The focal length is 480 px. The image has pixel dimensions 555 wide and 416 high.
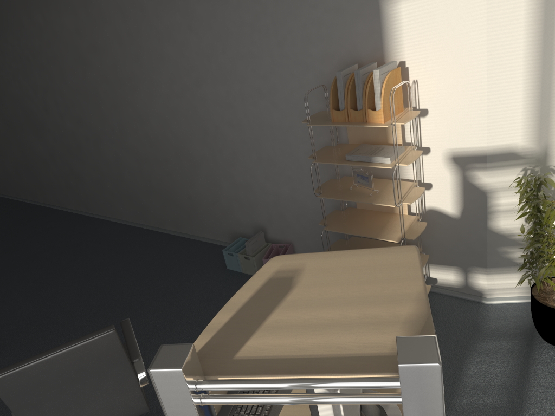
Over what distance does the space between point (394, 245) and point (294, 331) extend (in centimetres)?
247

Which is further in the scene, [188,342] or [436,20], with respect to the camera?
[188,342]

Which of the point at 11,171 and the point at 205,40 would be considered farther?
the point at 11,171

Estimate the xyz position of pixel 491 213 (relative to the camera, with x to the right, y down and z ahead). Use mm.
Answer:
(1337, 32, 2998)

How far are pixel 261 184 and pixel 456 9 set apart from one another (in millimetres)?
2046

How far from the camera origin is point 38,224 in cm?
621

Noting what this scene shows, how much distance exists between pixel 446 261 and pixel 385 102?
129cm

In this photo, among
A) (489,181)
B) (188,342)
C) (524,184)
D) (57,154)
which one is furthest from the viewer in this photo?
(57,154)

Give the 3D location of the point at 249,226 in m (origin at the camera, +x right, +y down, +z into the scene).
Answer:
(-0.26, 0.17, 4.42)

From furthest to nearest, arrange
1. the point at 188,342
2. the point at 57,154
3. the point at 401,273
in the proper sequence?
the point at 57,154
the point at 188,342
the point at 401,273

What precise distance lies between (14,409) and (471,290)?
2776 mm

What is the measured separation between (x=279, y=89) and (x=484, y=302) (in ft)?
6.79

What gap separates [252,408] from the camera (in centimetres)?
183

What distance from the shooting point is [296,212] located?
398 cm

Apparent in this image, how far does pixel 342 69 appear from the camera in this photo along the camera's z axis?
9.28 ft

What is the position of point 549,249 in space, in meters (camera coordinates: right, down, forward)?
(1.51, 0.23, 2.68)

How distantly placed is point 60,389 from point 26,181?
18.7 feet

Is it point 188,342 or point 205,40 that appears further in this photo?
point 205,40

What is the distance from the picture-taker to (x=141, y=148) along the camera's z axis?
16.0 ft

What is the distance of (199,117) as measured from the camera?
4166 millimetres

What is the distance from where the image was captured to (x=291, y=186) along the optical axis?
389cm

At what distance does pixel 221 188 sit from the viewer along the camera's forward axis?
4416 mm

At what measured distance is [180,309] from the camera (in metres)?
3.87
